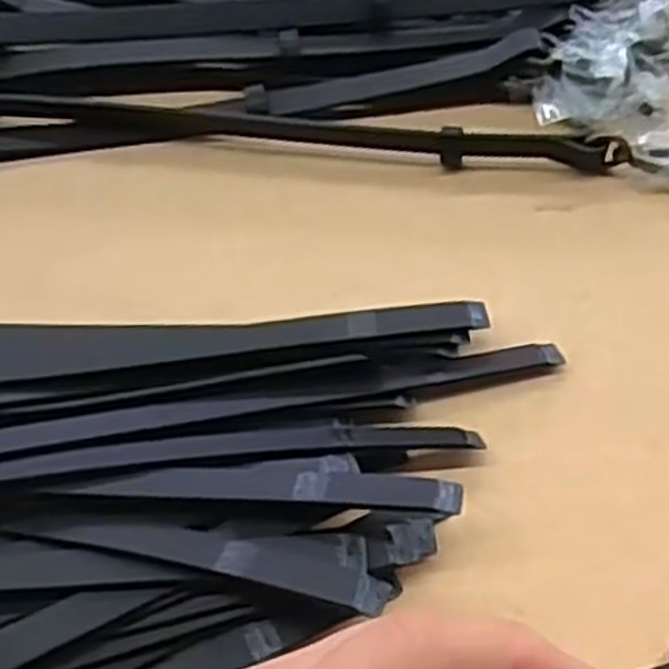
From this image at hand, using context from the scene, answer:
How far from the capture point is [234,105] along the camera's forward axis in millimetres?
480

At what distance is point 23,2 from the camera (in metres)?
0.515

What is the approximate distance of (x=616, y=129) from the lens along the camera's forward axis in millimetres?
450

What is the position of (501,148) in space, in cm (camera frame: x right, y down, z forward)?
(8.1, -8.9, 45.3)

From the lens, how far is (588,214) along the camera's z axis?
1.413ft

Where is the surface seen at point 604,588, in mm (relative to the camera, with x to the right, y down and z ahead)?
(100, 94, 330)

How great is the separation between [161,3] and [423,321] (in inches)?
9.75

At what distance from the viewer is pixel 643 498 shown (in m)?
0.350

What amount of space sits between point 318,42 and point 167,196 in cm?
12.1

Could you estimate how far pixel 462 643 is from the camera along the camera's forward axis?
0.185 meters

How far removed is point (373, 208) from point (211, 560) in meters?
0.192

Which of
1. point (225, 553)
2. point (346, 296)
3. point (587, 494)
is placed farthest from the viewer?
point (346, 296)

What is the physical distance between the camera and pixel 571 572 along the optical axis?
1.099 feet

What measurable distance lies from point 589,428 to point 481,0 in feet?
0.831

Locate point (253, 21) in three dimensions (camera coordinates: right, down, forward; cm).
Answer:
(-4.1, -16.1, 50.1)

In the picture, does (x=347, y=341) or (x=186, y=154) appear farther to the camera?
(x=186, y=154)

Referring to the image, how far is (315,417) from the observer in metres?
0.370

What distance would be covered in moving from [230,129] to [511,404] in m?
0.207

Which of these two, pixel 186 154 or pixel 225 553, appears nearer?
pixel 225 553

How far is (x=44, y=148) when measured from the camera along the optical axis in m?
0.483

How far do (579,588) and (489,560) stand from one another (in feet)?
0.114

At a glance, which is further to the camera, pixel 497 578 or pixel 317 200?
pixel 317 200

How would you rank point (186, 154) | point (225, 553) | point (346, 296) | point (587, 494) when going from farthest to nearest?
point (186, 154), point (346, 296), point (587, 494), point (225, 553)
